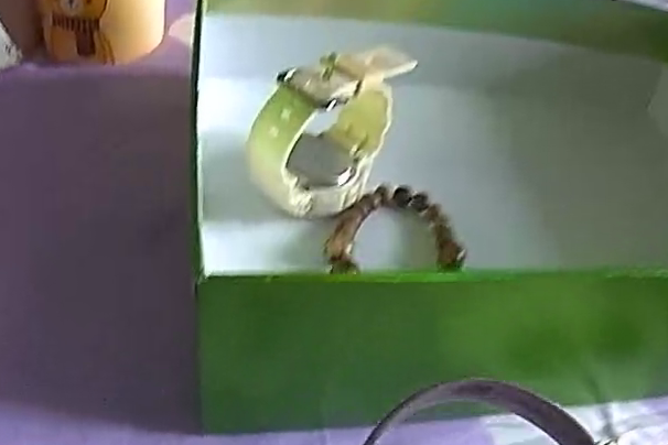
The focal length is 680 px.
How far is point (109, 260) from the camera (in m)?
0.24
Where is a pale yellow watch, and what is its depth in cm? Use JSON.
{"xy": [313, 173], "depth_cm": 26.7}
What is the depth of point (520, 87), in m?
0.36
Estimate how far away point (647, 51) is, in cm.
35.2
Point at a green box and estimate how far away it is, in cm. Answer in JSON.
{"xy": [601, 159], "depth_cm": 34.0}
